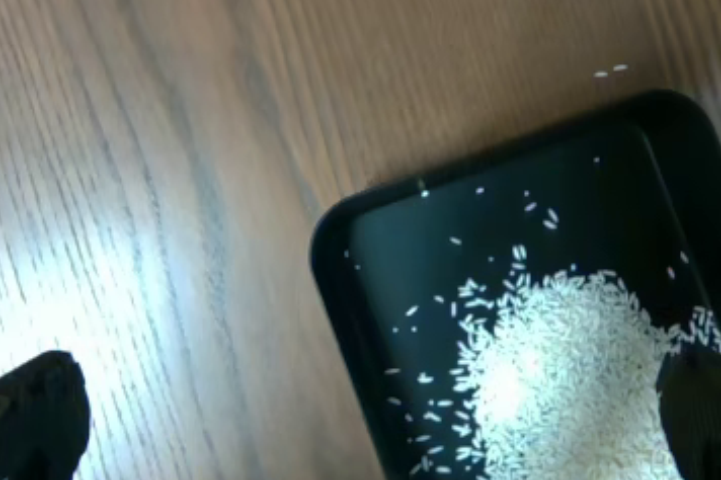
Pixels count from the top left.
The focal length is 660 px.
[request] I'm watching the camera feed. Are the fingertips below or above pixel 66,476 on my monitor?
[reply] above
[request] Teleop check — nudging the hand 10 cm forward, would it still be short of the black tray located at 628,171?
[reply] yes
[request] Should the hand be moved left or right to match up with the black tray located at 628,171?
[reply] right
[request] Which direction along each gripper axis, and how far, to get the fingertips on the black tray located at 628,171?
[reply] right by 12.8 cm / down by 7.8 cm / forward by 21.5 cm
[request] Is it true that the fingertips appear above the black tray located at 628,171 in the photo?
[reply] no
